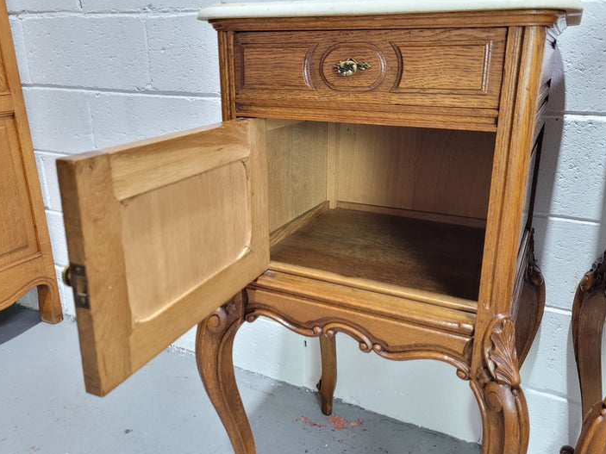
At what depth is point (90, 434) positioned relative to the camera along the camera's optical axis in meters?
1.40

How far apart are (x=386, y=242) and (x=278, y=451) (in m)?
0.65

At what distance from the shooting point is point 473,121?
703 millimetres

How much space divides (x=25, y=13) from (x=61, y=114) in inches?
13.0

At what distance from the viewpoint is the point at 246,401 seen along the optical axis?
1.55 metres

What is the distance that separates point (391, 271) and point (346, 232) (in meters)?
0.24

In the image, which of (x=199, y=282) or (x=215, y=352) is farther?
(x=215, y=352)

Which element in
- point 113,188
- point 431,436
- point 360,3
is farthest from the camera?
point 431,436

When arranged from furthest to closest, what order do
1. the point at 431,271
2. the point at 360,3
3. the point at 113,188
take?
the point at 431,271, the point at 360,3, the point at 113,188

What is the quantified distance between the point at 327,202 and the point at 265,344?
559 millimetres

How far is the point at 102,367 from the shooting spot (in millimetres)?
597

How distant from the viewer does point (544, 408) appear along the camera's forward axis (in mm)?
1296

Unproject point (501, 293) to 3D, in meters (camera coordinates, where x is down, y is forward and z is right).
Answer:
(0.10, 0.76, 0.29)

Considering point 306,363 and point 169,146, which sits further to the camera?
point 306,363

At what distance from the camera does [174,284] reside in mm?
705

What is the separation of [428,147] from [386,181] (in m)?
0.13

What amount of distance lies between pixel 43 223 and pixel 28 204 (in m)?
0.09

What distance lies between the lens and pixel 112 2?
1504 mm

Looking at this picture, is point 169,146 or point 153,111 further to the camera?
point 153,111

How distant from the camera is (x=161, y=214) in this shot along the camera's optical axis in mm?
655

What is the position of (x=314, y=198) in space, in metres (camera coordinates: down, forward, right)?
(-0.07, 1.25, 0.03)

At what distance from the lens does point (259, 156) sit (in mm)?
876

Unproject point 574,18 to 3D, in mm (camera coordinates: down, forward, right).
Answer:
(-343, 837, 446)
